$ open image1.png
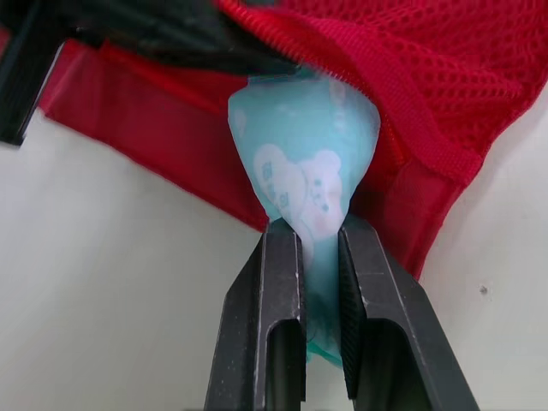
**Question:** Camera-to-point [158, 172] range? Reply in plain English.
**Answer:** Roughly 140 mm from the viewpoint.

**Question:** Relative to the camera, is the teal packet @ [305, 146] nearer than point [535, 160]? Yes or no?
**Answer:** Yes

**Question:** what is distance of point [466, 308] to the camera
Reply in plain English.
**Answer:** The camera is 101 mm from point [466, 308].

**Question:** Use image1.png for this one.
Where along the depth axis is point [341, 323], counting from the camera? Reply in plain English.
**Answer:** About 72 mm from the camera.

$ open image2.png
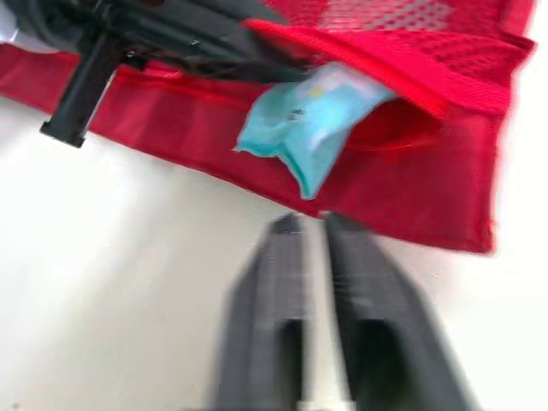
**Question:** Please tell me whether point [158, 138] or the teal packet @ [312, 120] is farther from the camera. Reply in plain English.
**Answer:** Point [158, 138] lies farther out.

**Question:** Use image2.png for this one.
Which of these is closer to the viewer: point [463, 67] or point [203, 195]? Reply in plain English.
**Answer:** Pretty sure it's point [463, 67].

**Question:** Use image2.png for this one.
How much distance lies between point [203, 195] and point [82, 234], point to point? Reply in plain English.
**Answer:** My estimate is 69 mm.

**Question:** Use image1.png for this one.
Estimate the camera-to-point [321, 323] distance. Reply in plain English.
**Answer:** 75 mm or so.

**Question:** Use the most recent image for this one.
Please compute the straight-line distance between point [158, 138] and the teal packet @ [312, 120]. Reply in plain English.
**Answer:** The distance is about 100 mm.

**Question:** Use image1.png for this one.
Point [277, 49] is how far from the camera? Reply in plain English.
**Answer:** Close to 82 mm.

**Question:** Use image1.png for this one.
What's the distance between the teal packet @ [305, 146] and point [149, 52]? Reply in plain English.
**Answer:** Estimated: 50 mm.

